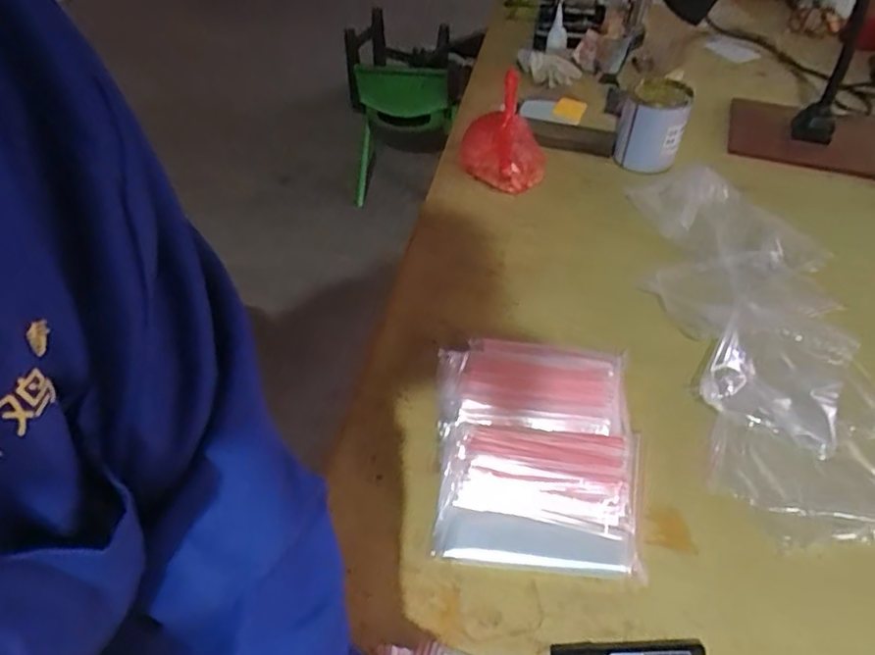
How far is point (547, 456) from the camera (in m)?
0.645
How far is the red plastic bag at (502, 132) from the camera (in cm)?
104.0
